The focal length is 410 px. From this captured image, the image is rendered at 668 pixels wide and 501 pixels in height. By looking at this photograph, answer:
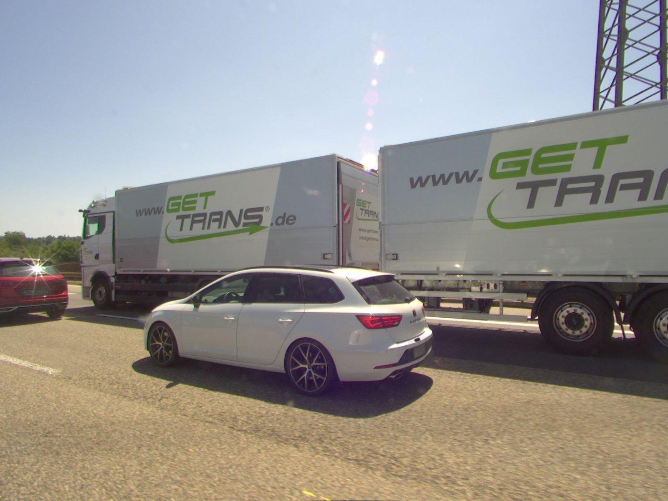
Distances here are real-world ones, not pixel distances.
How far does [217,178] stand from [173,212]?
1.92 metres

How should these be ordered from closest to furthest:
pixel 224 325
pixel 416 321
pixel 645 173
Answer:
1. pixel 416 321
2. pixel 224 325
3. pixel 645 173

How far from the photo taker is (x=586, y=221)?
6115mm

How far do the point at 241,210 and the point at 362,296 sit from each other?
20.9ft

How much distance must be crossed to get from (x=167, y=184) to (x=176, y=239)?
151 centimetres

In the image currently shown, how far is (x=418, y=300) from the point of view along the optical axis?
17.1ft

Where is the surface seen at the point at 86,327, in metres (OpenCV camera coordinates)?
(-5.66, 1.71, 9.59)

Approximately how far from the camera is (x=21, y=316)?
11.8 meters

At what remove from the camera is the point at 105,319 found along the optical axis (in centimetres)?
1111

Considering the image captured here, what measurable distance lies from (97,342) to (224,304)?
4058 millimetres

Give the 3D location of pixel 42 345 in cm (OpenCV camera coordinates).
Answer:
(-527, 167, 762)

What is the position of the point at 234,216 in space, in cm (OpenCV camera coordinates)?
(-249, -82, 1036)

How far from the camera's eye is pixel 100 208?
13829mm

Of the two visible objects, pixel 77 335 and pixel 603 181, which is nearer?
pixel 603 181

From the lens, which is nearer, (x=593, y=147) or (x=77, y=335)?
(x=593, y=147)

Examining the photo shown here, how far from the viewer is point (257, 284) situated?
17.3 ft

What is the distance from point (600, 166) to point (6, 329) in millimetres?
12443

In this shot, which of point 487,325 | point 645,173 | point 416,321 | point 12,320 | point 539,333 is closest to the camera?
point 416,321

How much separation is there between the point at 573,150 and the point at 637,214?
130cm

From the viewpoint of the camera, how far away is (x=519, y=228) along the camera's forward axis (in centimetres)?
664

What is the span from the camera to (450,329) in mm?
8862

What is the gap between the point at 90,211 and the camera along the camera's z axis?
553 inches

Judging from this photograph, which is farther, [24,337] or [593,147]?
[24,337]
